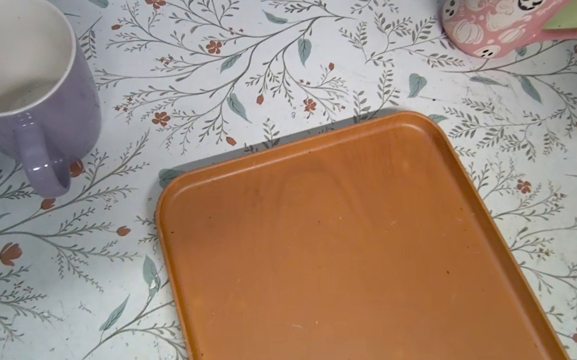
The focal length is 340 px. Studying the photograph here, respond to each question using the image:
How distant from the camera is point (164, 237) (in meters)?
0.247

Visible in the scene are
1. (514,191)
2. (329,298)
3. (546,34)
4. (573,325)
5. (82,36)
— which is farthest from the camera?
(546,34)

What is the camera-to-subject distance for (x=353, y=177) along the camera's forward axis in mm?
310

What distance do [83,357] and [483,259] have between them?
0.323m

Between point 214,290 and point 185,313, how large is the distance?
26mm

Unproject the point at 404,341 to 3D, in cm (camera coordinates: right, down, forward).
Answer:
(8.5, 11.5, 26.9)

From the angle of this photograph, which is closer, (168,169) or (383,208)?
(168,169)

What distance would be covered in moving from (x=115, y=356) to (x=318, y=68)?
0.966 ft

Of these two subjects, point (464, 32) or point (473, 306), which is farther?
point (464, 32)

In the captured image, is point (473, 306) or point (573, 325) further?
point (573, 325)

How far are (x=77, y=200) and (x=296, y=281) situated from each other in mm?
182

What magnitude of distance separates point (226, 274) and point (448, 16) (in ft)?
1.136

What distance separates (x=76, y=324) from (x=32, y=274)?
4.8 cm

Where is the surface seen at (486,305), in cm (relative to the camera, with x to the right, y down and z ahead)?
(15.6, 9.5, 29.8)

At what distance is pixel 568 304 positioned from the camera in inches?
12.69

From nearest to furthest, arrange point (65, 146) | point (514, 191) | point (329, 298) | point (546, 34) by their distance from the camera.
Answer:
point (65, 146)
point (329, 298)
point (514, 191)
point (546, 34)

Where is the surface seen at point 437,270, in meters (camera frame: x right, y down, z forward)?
(0.119, 0.070, 0.298)

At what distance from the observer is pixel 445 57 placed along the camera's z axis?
39.5 centimetres

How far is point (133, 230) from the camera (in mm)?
247

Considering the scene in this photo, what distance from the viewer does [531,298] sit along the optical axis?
0.987 feet

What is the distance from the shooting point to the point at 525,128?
38.4cm

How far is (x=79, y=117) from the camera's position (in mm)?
219

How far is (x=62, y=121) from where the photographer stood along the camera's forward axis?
0.203 m
